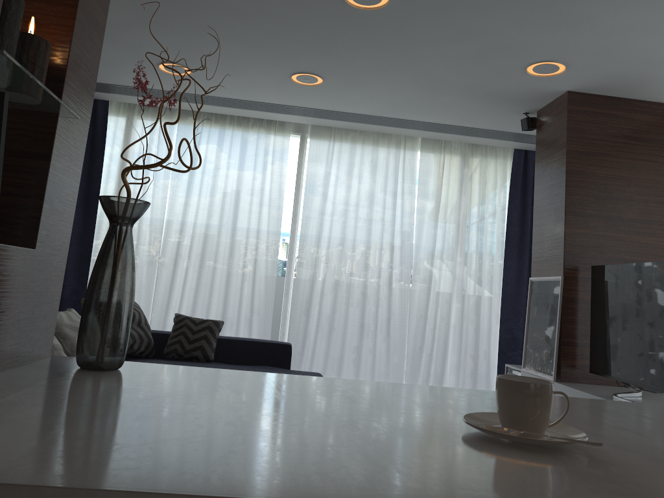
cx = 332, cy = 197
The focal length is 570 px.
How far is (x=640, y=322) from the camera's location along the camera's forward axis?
330 cm

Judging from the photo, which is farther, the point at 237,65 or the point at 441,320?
the point at 441,320

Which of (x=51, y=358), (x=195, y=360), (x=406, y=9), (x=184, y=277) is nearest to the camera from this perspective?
(x=51, y=358)

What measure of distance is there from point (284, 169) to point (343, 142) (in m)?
0.65

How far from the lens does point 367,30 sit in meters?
3.51

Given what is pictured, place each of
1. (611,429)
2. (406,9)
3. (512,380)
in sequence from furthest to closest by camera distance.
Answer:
(406,9), (611,429), (512,380)

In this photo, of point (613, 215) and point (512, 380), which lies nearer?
point (512, 380)

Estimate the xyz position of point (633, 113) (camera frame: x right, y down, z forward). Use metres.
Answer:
(2.21, -0.61, 4.19)

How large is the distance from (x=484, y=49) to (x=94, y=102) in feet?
12.3

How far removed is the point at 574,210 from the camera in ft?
13.2

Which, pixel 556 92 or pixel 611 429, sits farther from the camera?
pixel 556 92

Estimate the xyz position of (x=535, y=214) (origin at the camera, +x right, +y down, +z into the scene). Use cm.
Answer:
(159, 13, 448)

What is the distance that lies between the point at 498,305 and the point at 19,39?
5.23 metres

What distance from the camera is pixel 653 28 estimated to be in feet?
10.4

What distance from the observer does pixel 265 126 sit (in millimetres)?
5676

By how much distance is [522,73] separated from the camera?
12.9 ft

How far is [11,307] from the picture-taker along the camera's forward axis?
3.33ft

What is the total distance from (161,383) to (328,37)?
117 inches

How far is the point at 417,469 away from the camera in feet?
2.15

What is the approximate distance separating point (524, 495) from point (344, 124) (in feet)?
16.4

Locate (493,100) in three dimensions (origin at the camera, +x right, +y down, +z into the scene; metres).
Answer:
(1.27, -0.77, 4.50)

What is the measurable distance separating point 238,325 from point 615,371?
3.19 meters

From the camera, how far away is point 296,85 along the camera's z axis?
459 centimetres
